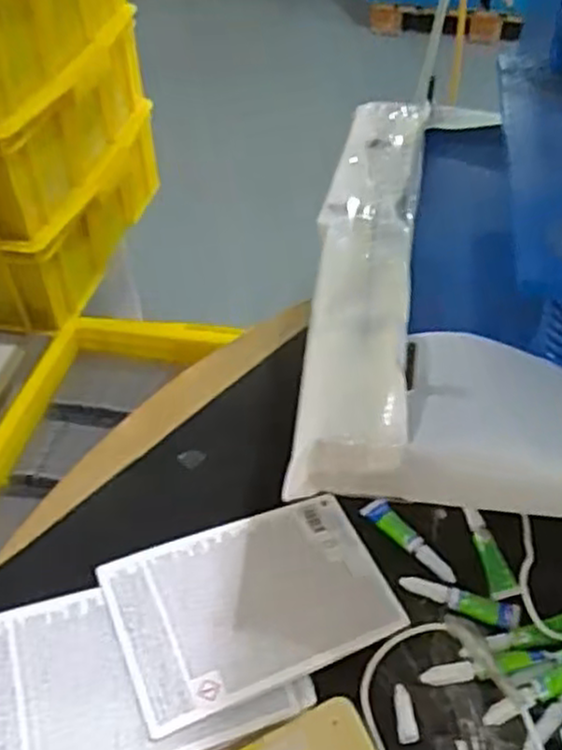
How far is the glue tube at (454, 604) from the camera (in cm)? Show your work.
Edges: (398, 584), (519, 621)
Physical span ≈ 8.4 cm
Apparent span = √((519 - 398)² + (621 - 584)²) = 127 px
Focal length ≈ 740 px
Depth = focal length · physical span / apparent span = 740 · 8.4 / 127 = 48.9 cm
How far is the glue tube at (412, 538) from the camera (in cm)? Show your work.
Edges: (363, 505), (456, 581)
Physical span ≈ 8.5 cm
Apparent span = √((456 - 363)² + (581 - 505)²) = 120 px
Depth = focal length · physical span / apparent span = 740 · 8.5 / 120 = 52.4 cm
